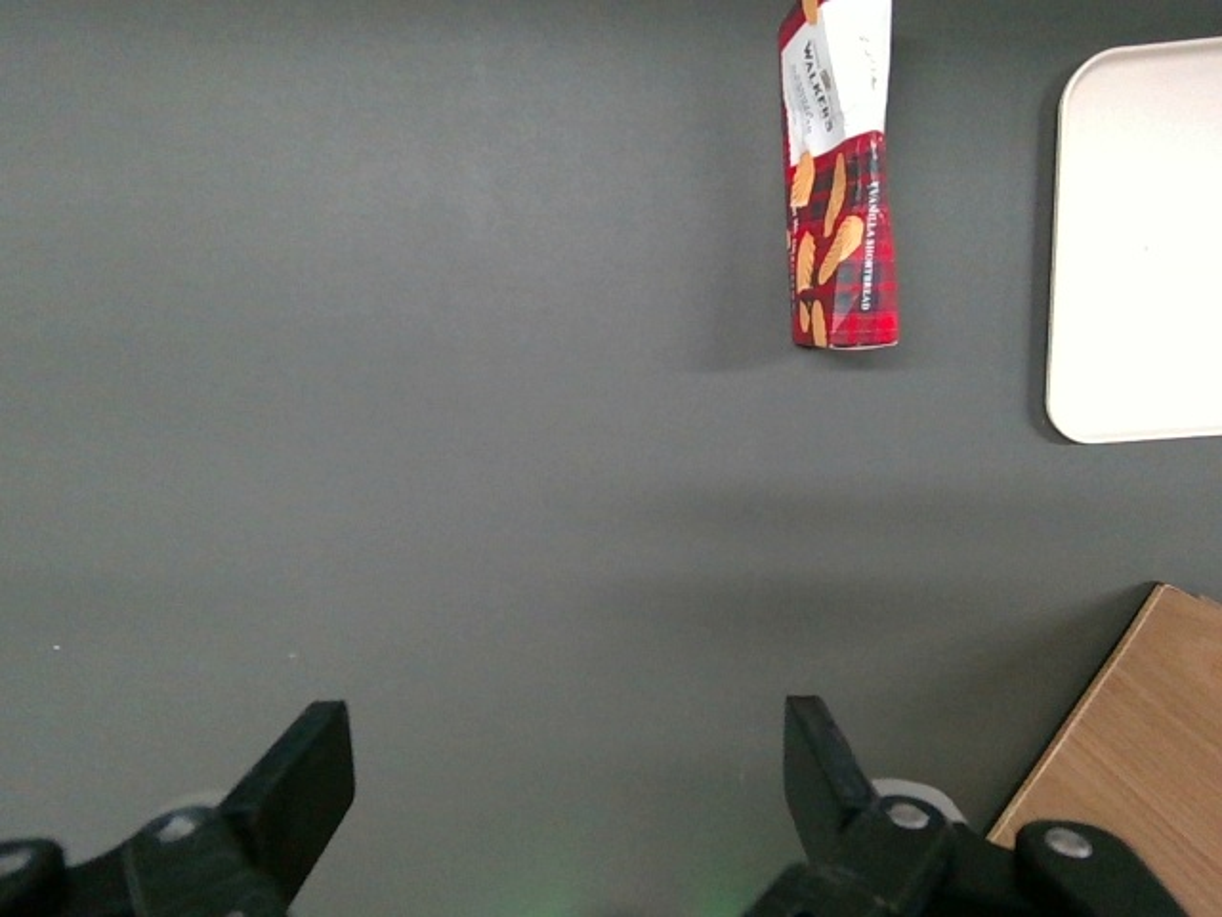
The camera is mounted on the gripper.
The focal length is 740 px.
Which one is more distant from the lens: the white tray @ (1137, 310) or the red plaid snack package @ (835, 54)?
the white tray
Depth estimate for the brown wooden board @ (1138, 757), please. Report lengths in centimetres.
about 51.7 centimetres
